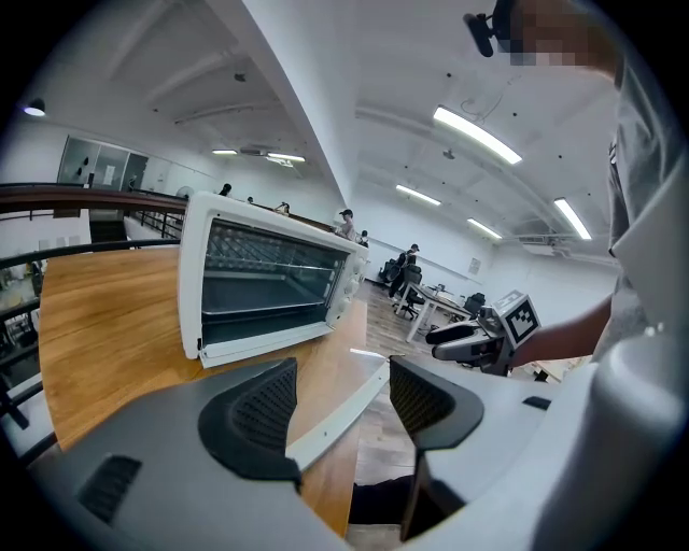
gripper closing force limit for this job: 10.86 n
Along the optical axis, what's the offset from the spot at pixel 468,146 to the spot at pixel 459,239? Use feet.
~9.0 ft.
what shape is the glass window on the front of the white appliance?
it's roughly a rectangle.
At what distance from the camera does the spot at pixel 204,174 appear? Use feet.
~13.3 ft.
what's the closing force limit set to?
10.86 n
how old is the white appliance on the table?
can't tell its age from a photo.
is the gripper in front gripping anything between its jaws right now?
no, the jaws look open and empty
